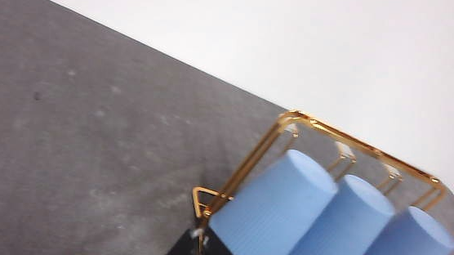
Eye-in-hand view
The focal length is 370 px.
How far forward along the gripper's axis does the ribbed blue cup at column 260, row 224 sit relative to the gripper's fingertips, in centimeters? approx. 18.8 cm
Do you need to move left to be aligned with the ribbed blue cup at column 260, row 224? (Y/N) N
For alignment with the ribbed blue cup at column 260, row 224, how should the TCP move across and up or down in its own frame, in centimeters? right by 5.5 cm, then down by 11.0 cm
